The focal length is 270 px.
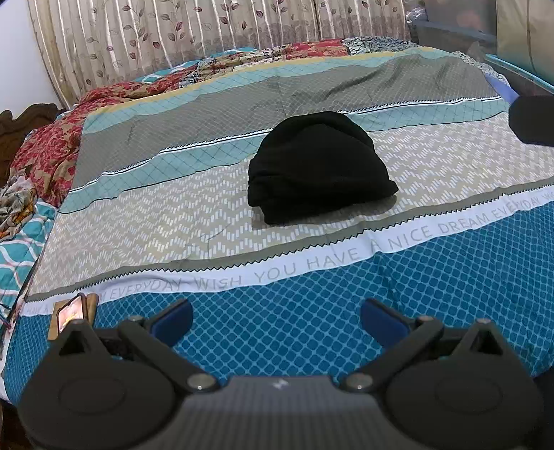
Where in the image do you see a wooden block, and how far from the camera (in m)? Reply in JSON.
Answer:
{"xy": [90, 307], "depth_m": 0.315}

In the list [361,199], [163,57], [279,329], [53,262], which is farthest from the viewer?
[163,57]

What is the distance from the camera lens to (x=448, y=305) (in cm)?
22.1

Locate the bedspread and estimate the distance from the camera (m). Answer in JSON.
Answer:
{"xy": [202, 215], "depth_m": 0.417}

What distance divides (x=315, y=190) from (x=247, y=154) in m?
0.27

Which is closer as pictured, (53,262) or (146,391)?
(146,391)

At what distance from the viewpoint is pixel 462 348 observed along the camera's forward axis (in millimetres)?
63

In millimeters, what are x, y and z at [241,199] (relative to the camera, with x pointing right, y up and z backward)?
(-58, 42, -433)

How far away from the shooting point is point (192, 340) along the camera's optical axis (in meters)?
0.26

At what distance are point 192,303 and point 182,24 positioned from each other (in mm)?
1234

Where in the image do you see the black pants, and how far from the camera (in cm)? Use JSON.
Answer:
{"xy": [316, 168], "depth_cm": 34.1}

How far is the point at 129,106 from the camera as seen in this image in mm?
707

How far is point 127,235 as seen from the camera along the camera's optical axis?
0.43m

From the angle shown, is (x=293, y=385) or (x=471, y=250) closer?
(x=293, y=385)

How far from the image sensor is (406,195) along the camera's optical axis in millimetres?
350

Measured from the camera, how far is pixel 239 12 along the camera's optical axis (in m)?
0.93

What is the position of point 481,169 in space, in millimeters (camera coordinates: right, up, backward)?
(350, 100, -351)

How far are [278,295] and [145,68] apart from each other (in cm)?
129.8

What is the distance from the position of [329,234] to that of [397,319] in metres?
0.24

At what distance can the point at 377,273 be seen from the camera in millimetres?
277
